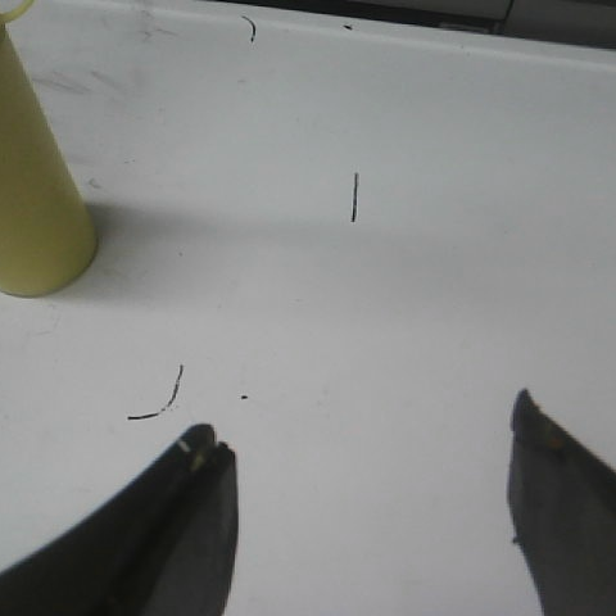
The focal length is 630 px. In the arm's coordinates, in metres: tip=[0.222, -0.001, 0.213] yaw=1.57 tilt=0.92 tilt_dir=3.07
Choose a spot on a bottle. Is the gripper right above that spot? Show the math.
Bottle: at (22, 227)
Where the gripper would land: (336, 598)
Error right in the picture ≈ -0.148 m
Error up in the picture ≈ 0.149 m
Picture right, in the arm's axes = (cos(yaw), sin(yaw)) = (cos(1.57), sin(1.57)) = (0.001, 1.000)
Picture up, in the arm's axes = (-sin(yaw), cos(yaw)) = (-1.000, 0.001)
Move = error right × picture right + error up × picture up = -0.148 × (0.001, 1.000) + 0.149 × (-1.000, 0.001) = (-0.149, -0.148) m
Target = tip + move = (0.222, -0.001) + (-0.149, -0.148) = (0.073, -0.149) m
Distance to move = √((-0.149)² + (-0.148)²) = 0.210 m
Lined up (within 0.02 m)? 0.210 ≥ 0.02, so no
